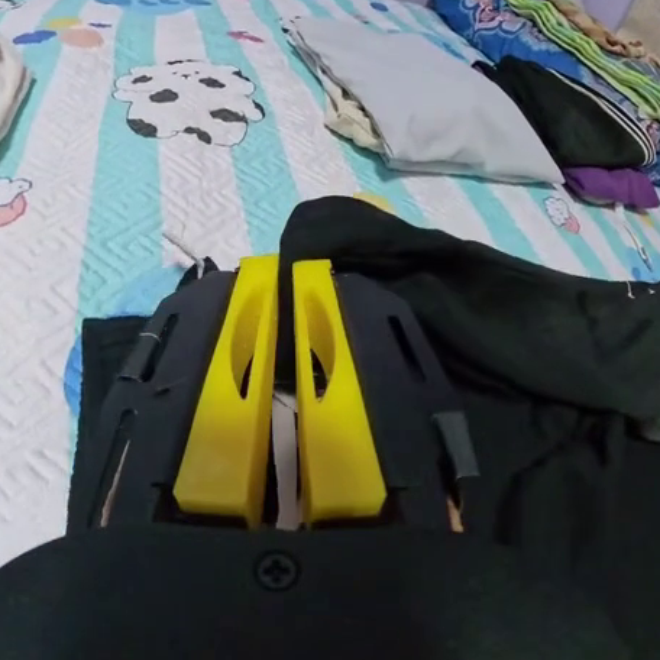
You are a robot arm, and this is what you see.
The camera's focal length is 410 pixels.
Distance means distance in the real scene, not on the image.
Q: distance between the spot at column 167, row 265 and the spot at column 443, row 187?
=> 36.9 centimetres
Estimate the distance from the camera to the spot at column 342, row 129.
=> 46.7 centimetres
Are the camera and the spot at column 157, row 2 separated by more than 20 centimetres?
=> yes
Is the spot at column 337, row 586 less than 3 centimetres from the camera?
=> no
Compute the depth of the spot at column 167, row 265 in camera coordinates.
=> 30.2 centimetres
What's the camera's distance to the spot at column 637, row 177?
=> 67.0 centimetres
